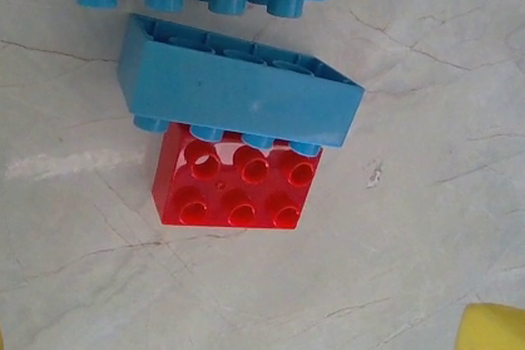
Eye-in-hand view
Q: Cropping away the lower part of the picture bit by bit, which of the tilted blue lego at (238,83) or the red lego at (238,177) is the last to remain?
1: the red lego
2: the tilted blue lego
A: 2
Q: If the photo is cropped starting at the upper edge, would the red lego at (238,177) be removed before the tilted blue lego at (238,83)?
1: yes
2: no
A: 2
